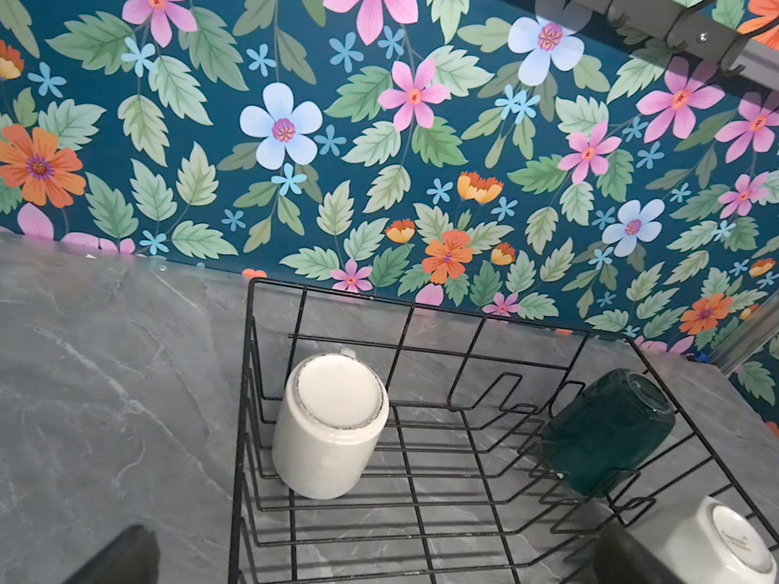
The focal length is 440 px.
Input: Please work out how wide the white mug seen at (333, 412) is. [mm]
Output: 77 mm
